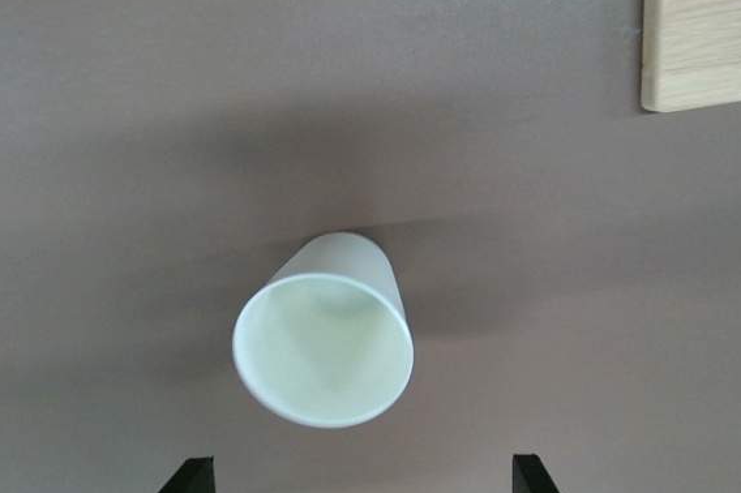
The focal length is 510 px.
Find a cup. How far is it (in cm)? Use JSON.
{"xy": [334, 365], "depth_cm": 25.2}
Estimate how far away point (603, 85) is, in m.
0.241
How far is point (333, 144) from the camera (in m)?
0.253
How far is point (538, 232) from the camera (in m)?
0.271
